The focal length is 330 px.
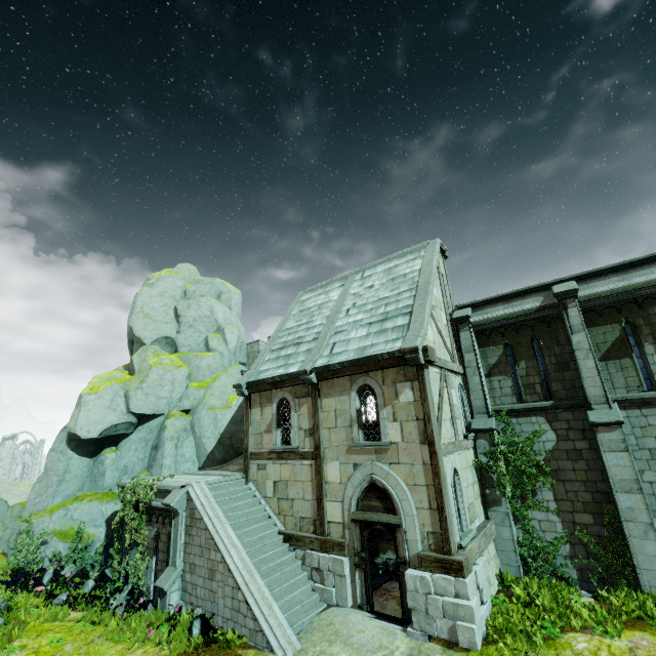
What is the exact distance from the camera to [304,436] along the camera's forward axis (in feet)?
41.1

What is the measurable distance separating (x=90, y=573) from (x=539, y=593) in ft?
58.6

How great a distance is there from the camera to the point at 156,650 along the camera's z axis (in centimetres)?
887

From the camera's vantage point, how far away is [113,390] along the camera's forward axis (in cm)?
1794

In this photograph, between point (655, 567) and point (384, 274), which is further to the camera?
point (384, 274)

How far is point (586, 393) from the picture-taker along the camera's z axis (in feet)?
36.4

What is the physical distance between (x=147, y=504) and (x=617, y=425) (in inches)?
674

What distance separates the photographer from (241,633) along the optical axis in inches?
358

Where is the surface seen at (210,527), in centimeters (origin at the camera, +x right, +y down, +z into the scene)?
(-388, 659, 1084)

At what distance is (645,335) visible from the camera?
35.6 feet

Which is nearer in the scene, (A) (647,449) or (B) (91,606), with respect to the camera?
(A) (647,449)

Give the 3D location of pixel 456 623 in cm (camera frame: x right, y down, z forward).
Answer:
(311, 714, 792)

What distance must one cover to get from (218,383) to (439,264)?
574 inches

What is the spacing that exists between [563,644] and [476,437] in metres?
5.92

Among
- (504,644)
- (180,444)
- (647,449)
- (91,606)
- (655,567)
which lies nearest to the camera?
(504,644)

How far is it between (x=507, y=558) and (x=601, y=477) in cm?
405

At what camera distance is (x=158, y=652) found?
8773 millimetres

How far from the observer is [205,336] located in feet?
76.2

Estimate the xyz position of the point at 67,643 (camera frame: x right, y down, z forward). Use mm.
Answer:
(-7127, 8611, 8961)

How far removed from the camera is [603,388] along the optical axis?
10.9 m

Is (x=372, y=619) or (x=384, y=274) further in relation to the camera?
(x=384, y=274)

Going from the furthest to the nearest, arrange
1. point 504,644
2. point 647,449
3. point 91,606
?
point 91,606, point 647,449, point 504,644

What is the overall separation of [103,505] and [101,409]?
4.69 m
